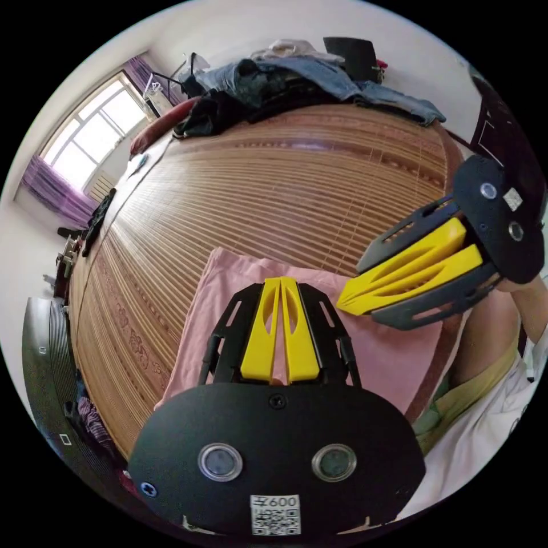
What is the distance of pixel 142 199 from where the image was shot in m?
0.538

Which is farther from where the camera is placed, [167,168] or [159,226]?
[167,168]

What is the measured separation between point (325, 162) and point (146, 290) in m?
0.571

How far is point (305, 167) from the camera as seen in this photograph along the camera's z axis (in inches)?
12.92

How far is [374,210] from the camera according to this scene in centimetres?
25.5

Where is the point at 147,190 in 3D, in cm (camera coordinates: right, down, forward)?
(-61.8, -42.3, 54.8)

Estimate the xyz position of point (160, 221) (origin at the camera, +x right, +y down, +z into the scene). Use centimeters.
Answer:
(-38.7, -19.2, 43.1)

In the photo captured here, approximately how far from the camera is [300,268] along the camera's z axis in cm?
24.6

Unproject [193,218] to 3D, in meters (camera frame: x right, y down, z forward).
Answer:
(-0.224, -0.164, 0.382)

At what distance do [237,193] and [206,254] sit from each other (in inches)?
6.78

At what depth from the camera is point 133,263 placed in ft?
1.373

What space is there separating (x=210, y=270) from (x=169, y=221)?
287mm

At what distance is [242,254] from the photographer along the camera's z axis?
307 mm

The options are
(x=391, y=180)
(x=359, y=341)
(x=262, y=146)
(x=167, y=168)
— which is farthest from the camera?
(x=167, y=168)

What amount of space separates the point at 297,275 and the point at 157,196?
660mm

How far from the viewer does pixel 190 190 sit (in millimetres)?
428

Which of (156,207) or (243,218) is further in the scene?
(156,207)

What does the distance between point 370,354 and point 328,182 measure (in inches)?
13.01

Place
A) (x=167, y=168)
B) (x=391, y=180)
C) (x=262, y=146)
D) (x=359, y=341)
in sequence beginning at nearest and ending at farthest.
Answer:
(x=359, y=341) → (x=391, y=180) → (x=262, y=146) → (x=167, y=168)

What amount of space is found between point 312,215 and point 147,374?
0.554 meters

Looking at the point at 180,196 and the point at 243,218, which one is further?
the point at 180,196

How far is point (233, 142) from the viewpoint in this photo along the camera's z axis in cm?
44.3

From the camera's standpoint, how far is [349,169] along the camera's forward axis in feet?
0.956
